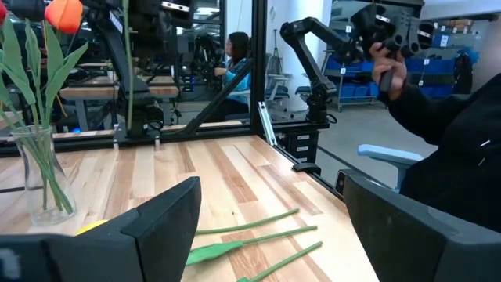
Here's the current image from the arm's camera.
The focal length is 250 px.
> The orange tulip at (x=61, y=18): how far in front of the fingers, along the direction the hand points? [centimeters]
24.9 centimeters
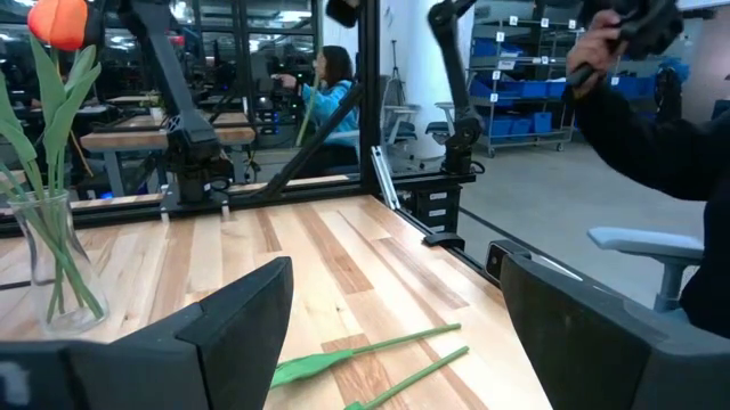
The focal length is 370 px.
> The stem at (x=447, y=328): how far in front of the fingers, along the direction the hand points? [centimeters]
23.5 centimeters
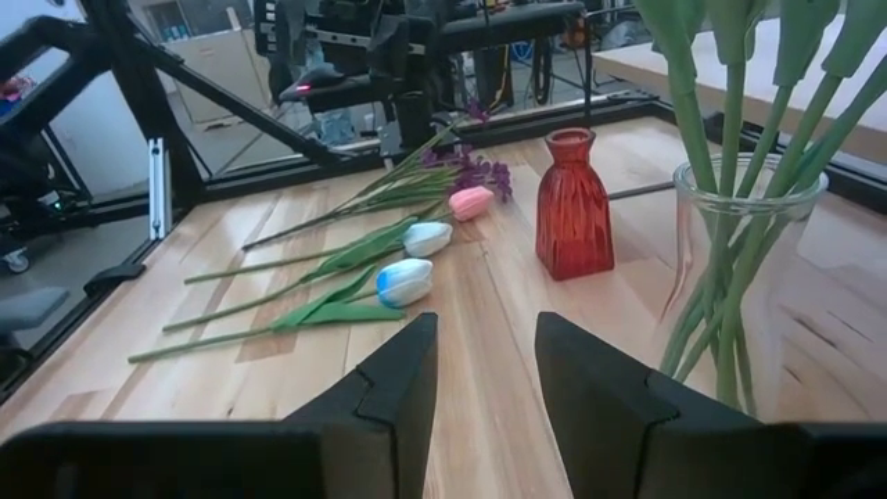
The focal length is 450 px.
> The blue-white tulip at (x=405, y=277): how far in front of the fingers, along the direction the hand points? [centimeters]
23.0 centimeters
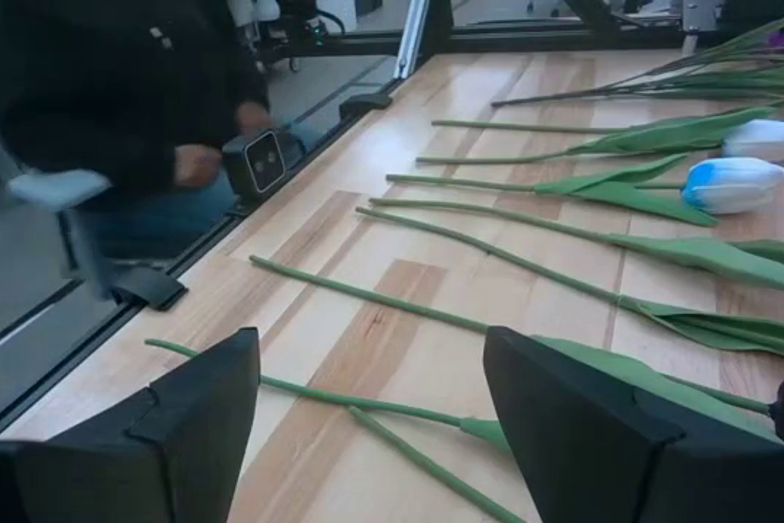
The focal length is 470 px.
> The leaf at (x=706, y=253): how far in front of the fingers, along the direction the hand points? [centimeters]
14.6 centimeters
